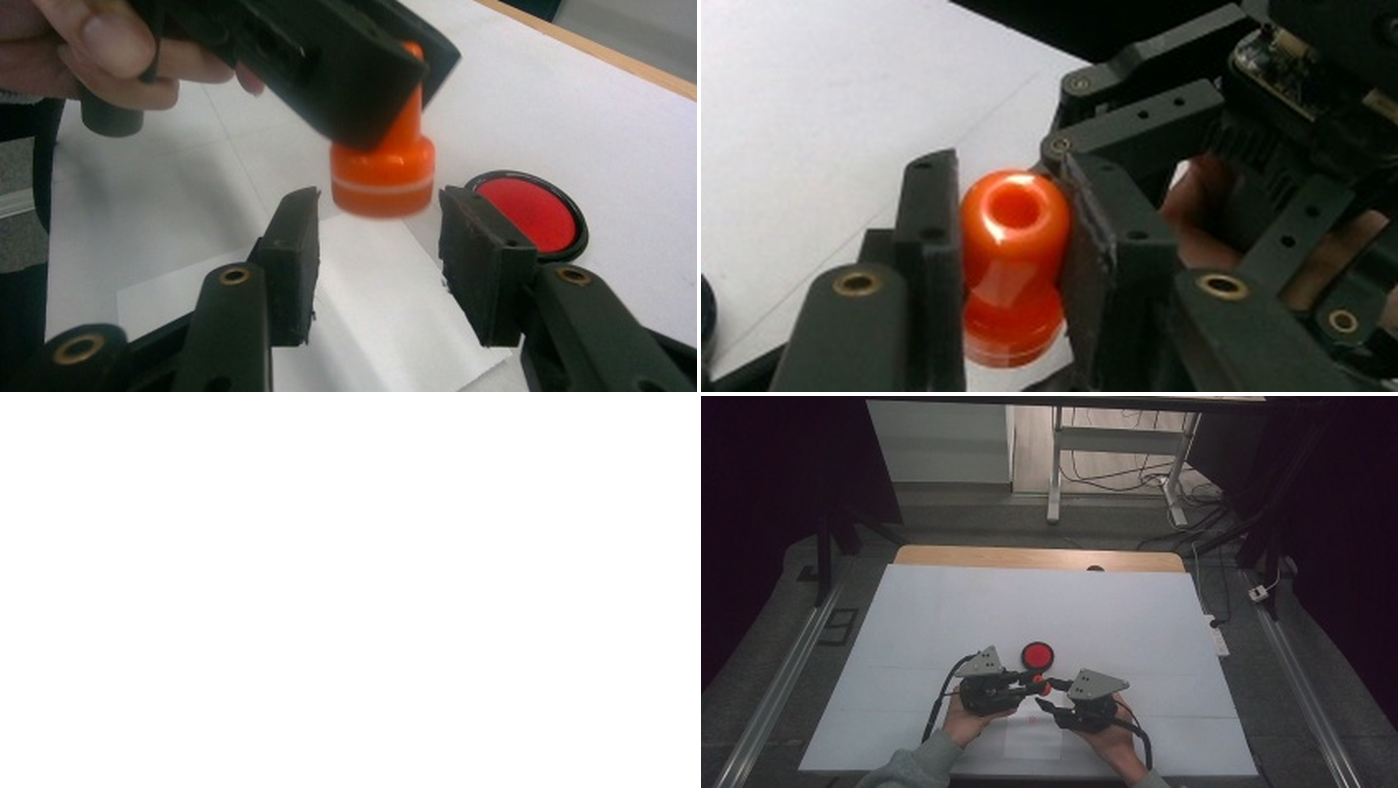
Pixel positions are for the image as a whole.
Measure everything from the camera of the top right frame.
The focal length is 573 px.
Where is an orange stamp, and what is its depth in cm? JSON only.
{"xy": [1015, 266], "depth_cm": 9.8}
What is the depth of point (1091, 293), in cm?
8.9
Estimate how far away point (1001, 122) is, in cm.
36.3
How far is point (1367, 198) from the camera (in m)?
0.139
